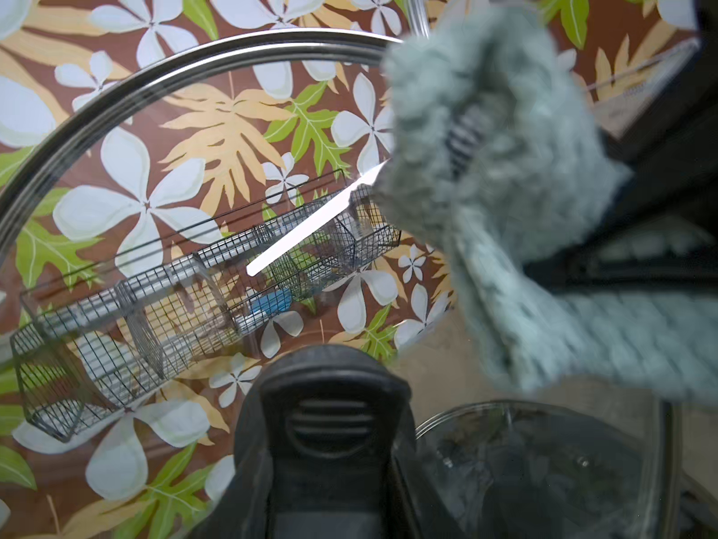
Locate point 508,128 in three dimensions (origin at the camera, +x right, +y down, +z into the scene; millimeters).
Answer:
(33, -30, 71)

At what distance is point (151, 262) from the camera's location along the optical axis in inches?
18.57

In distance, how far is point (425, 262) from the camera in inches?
33.77

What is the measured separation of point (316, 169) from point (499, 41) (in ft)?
1.974

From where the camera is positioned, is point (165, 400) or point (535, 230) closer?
point (535, 230)

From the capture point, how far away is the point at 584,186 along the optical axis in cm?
7.7

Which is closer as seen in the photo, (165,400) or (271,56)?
(271,56)

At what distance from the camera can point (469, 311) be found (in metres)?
0.083

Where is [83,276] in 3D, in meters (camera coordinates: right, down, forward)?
(-0.419, 0.011, 0.421)

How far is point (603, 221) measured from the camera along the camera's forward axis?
0.089 metres

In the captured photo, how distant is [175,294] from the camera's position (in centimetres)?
49.6

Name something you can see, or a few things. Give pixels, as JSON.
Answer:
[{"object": "smaller glass lid", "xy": [558, 448]}]

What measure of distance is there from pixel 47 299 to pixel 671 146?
622 millimetres

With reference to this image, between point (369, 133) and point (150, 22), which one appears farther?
point (369, 133)

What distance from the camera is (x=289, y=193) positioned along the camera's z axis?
1.991ft

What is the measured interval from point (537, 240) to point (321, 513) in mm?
87

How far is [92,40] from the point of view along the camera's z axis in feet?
1.328

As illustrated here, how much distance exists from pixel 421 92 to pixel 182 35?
23.68 inches
